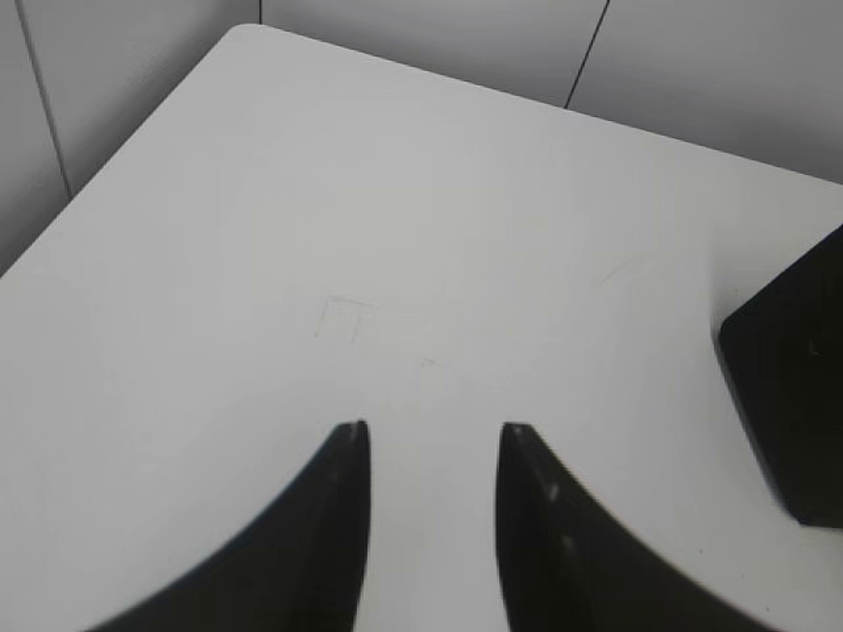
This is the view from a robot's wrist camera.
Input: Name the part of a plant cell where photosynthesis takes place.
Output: The chloroplast
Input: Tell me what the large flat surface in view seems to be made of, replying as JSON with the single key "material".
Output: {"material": "smooth laminate or plastic"}
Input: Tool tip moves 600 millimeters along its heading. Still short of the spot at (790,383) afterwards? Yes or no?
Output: no
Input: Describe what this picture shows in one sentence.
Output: Two dark gripper fingers reach in from the bottom over a mostly bare white tabletop, with a black object at the right edge and grey panels behind.
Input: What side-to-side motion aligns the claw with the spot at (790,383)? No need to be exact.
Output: right: 238 millimeters
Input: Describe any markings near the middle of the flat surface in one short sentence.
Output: It has a few faint, thin lines, some of them meeting at angles.
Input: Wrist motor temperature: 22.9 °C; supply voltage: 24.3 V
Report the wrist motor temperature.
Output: 22.9 °C
